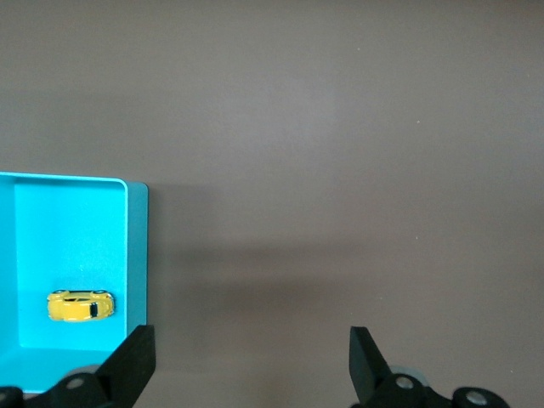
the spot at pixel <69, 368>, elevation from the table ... 4.6 cm
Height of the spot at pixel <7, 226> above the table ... 2.1 cm
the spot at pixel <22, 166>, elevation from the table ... 0.0 cm
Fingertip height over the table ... 39.8 cm
